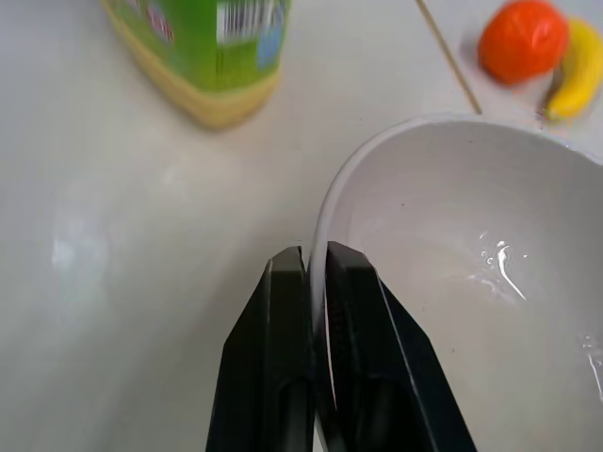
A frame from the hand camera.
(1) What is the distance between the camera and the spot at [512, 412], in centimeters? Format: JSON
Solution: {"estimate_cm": 13.0}
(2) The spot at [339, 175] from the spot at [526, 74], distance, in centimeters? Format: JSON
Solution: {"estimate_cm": 27.5}
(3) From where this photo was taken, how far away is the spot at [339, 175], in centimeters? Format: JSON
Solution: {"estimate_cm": 9.2}
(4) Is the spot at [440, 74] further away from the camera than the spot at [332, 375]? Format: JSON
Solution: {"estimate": true}
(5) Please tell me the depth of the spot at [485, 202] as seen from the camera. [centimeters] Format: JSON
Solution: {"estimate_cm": 14.3}
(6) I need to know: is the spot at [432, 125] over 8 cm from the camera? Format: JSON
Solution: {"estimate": true}
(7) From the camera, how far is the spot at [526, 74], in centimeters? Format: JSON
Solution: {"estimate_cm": 28.4}
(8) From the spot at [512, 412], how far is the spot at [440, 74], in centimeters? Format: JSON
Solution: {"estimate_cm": 23.9}
